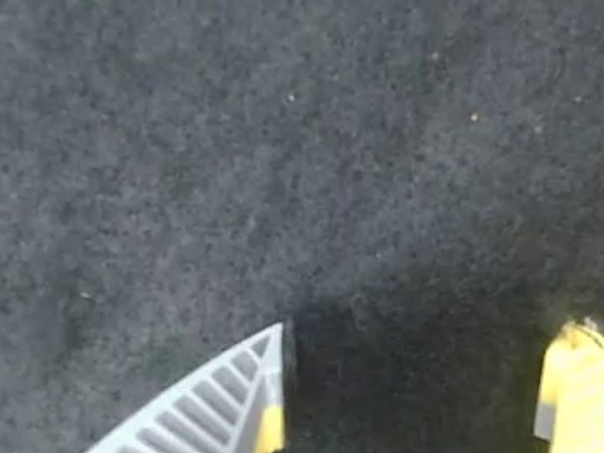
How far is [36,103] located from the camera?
120 millimetres

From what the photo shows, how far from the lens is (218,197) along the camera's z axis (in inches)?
4.84

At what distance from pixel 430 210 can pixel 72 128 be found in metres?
0.06

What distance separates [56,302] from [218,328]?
0.03m

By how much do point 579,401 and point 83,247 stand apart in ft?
0.26

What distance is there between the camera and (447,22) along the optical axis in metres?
0.12

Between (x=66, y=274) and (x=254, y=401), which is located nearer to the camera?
(x=254, y=401)

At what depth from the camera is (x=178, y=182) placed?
0.402 feet

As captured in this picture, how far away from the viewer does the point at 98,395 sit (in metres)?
0.13

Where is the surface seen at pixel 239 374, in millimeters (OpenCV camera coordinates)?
(-9, 21, 110)

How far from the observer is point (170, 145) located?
0.12m

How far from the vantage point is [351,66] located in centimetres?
11.7

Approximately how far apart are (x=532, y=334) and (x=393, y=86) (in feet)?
0.16

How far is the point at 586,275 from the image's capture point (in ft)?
0.41

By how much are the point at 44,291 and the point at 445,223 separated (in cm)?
6.7

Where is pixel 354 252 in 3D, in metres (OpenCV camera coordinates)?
(0.009, 0.004, 0.124)

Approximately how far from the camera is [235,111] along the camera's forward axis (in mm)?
119

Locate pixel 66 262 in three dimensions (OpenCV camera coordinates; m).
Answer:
(-0.039, 0.006, 0.127)
